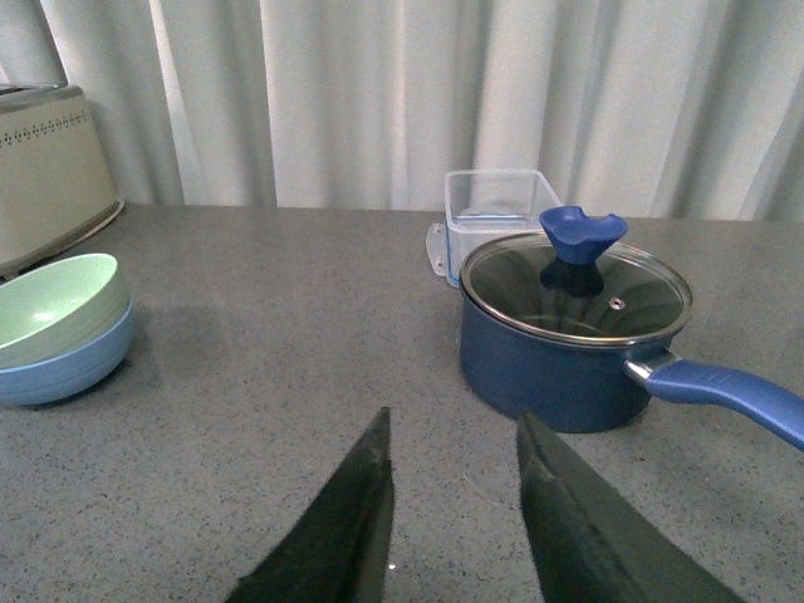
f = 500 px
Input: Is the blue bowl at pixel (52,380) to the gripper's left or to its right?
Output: left
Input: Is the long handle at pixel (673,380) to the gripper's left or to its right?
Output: right
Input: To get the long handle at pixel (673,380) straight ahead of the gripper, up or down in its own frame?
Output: It's down.
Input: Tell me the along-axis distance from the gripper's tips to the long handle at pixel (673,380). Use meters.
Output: Approximately 0.157m.
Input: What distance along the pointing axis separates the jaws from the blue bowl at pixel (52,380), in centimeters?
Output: 20.8cm more.
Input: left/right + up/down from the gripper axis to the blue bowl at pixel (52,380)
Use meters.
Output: It's 0.263m left and 0.156m down in the gripper's frame.
